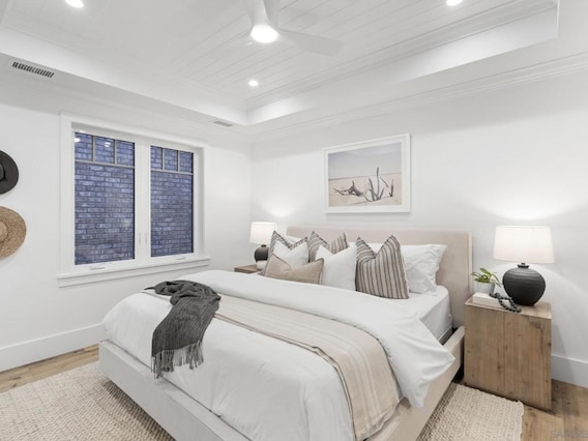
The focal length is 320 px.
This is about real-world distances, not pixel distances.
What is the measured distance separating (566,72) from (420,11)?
1312 millimetres

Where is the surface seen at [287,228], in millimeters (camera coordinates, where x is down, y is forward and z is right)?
(104, 4282, -88)

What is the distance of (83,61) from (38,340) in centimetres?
251

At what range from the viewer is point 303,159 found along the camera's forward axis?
4229 millimetres

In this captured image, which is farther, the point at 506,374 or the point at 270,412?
the point at 506,374

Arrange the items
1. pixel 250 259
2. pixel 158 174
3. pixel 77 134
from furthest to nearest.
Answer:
1. pixel 250 259
2. pixel 158 174
3. pixel 77 134

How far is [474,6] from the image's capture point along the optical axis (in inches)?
84.3

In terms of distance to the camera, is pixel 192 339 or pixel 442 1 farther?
pixel 442 1

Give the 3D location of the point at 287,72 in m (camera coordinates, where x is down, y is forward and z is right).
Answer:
(-1.45, 3.15, -0.07)

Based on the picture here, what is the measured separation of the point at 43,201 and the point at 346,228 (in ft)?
9.83

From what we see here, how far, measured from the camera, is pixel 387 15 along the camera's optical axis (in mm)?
2257

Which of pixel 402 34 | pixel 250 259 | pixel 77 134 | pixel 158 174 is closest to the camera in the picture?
pixel 402 34

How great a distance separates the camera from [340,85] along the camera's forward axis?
323cm

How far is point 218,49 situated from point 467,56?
200 centimetres

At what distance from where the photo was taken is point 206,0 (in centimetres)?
213

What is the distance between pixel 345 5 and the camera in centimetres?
217

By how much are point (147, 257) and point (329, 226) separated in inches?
87.2

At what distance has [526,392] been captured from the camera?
86.9 inches

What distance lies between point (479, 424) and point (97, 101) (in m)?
4.19

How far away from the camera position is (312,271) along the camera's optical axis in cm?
272

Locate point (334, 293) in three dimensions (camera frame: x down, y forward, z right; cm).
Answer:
(52, 226, 29)

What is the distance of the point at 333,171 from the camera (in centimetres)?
388
